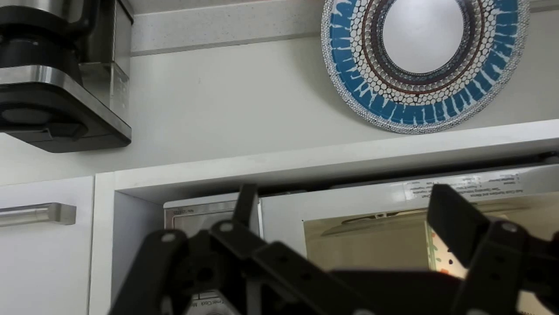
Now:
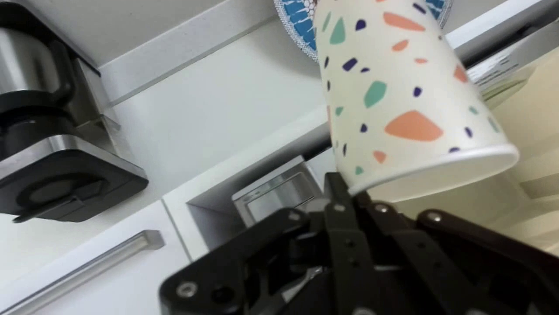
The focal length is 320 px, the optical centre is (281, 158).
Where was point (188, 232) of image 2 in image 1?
[102, 222]
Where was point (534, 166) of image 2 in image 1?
hidden
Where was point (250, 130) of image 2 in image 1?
[249, 133]
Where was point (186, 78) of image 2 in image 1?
[212, 58]
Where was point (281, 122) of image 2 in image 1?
[282, 138]
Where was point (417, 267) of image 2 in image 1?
on the gripper
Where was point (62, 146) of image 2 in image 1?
[48, 79]
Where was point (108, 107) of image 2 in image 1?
[124, 56]
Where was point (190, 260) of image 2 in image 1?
[90, 249]
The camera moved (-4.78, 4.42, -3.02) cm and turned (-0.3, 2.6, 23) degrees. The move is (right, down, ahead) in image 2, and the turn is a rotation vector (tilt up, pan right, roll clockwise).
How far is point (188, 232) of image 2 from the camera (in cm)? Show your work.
Same point in image 1: (102, 222)
Lens distortion: small
Corrected for the turn = (102, 222) rotated by (0.3, -2.6, -23) degrees = (123, 291)
Parallax in x = 123 - 188 = -65 px
Pixels from centre = 123 - 281 = -158 px
Depth = (focal length * move right - pixels from centre * move ahead) / parallax = (320 * (-4.78) - (-158) * (-3.02)) / (-65) = (-1529.6 - 477.16) / (-65) = -2006.76 / (-65) = 30.9 cm
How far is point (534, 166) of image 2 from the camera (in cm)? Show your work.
Same point in image 1: hidden, so can't triangulate
Depth ≈ 55.4 cm
